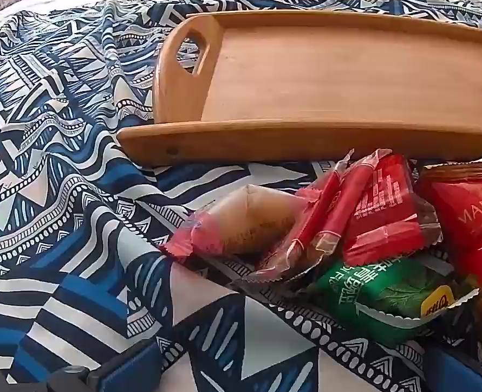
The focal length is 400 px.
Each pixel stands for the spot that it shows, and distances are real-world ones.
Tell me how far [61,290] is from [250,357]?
0.306 ft

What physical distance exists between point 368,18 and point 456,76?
0.434 feet

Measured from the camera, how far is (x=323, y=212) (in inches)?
6.16

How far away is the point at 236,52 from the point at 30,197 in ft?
0.72

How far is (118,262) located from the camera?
0.569ft

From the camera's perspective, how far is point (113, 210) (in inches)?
8.13

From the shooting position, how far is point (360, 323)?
0.13 m

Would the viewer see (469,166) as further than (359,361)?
Yes

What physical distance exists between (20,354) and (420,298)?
16.0 cm

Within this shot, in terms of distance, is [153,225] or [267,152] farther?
[267,152]

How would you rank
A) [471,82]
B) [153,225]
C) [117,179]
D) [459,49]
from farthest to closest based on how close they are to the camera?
[459,49] > [471,82] > [117,179] > [153,225]

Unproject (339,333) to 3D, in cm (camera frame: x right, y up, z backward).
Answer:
(3.5, -4.9, -13.6)

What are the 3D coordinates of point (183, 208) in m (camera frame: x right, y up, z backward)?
(-0.028, -0.006, -0.195)

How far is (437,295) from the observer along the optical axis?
0.419ft

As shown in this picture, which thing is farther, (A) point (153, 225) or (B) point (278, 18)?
(B) point (278, 18)

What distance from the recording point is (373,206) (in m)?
0.15

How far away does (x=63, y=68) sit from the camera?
14.46 inches

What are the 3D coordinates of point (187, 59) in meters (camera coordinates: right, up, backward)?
(-0.051, 0.124, -0.352)

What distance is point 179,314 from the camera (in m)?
0.15

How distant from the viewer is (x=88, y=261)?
181mm

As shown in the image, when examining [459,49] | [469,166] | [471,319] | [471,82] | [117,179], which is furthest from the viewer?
[459,49]

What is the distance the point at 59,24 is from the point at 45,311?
57.5 centimetres
